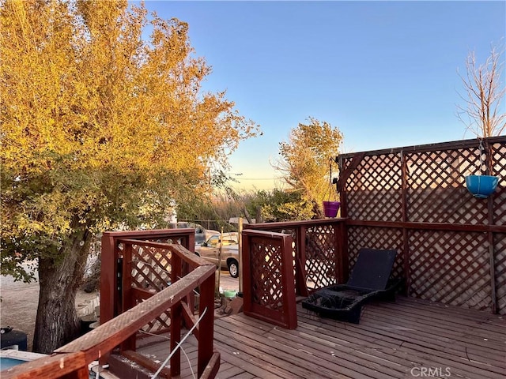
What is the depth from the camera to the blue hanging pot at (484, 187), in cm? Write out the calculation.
Opposite edges: (465, 180), (499, 180)
Physical size parallel to the image plane: about 37.7 cm
Apparent size = 499 - 465 = 34 px
Focal length: about 340 px
Depth = focal length * physical size / apparent size = 340 * 37.7 / 34 = 377.0 cm
